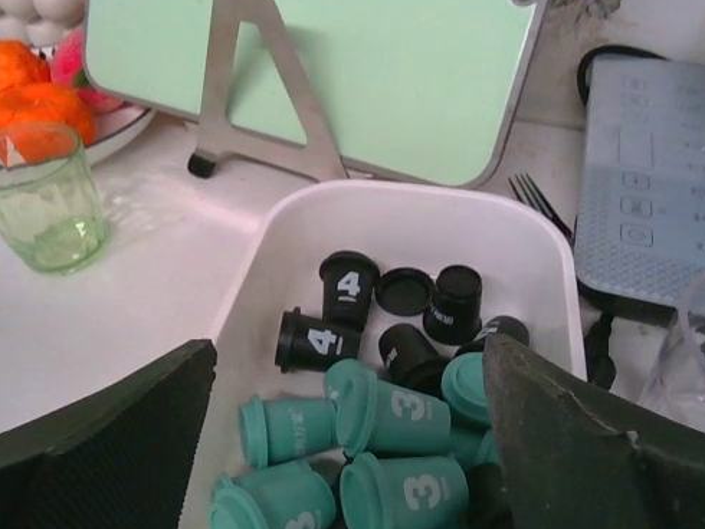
The distance between the lens and the point at (344, 440) is 0.23 m.
Between the point at (412, 7) and the point at (554, 314), the one more in the foreground is the point at (554, 314).
The point at (607, 325) has a depth from the camera of 0.31 m.
